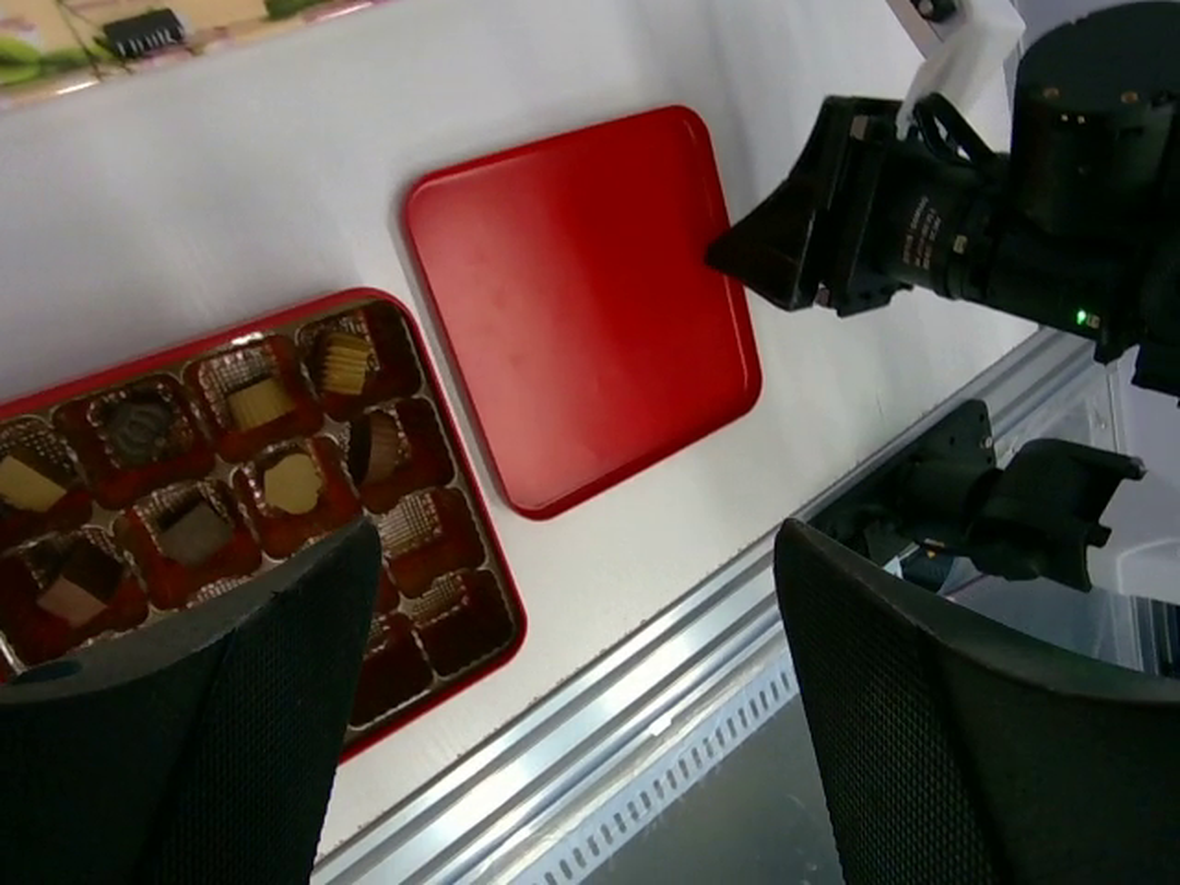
What does the chocolate seen at <194, 533> measure across? In inches, please. Roughly is fine. Don't use digits.

One inch.

quick check: the chocolate seen at <194, 533> or the red lid closer to cam?

The chocolate.

